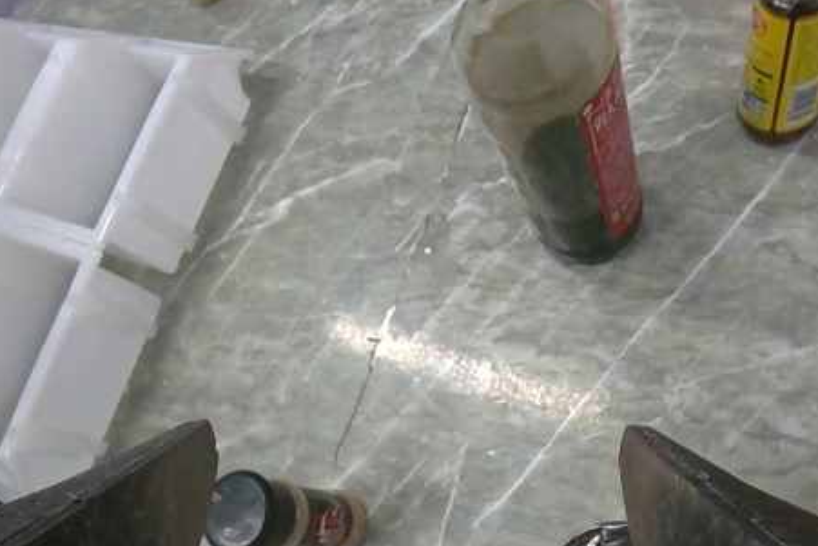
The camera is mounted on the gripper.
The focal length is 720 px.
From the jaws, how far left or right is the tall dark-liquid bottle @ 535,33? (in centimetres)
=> Right 3.9cm.
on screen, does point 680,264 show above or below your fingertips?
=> Above.
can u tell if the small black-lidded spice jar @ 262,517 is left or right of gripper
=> Left.
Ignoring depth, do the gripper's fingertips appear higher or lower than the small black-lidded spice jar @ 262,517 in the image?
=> Higher.
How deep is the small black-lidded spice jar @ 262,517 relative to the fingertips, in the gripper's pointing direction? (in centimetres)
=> 7.1cm.
